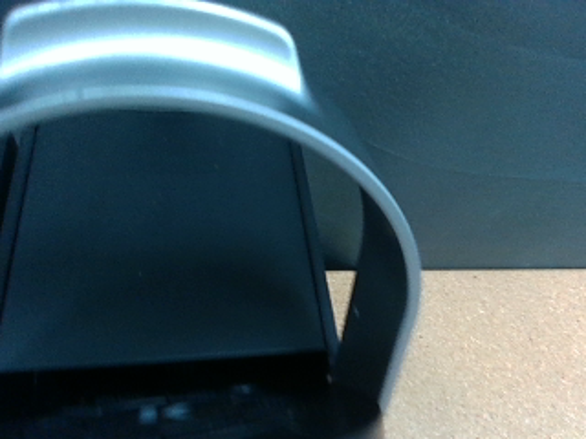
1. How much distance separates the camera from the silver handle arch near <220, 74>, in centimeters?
Approx. 9.8 centimeters.
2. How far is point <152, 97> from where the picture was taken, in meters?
Approx. 0.091 meters.
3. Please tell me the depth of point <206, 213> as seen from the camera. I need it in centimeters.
Approx. 22.6 centimeters.
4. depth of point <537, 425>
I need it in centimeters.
Approx. 52.2 centimeters.
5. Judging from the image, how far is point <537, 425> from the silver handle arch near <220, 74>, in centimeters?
Approx. 53.0 centimeters.
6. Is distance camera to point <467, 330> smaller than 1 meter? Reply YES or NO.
YES.
